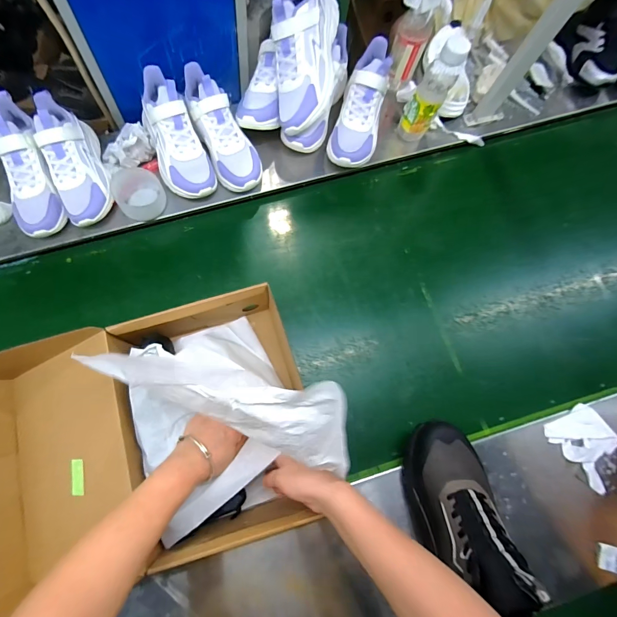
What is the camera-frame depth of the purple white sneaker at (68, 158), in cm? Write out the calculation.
Opposite edges: (42, 91), (99, 222)
Actual size across the line of sight ≈ 26.9 cm
Apparent size = √((99 − 42)² + (222 − 91)²) = 143 px
Focal length ≈ 330 px
Depth = focal length × actual size / apparent size = 330 × 26.9 / 143 = 62.1 cm
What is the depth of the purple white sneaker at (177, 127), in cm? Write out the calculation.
Opposite edges: (144, 67), (200, 198)
Actual size across the line of sight ≈ 27.0 cm
Apparent size = √((200 − 144)² + (198 − 67)²) = 142 px
Depth = focal length × actual size / apparent size = 330 × 27.0 / 142 = 62.7 cm
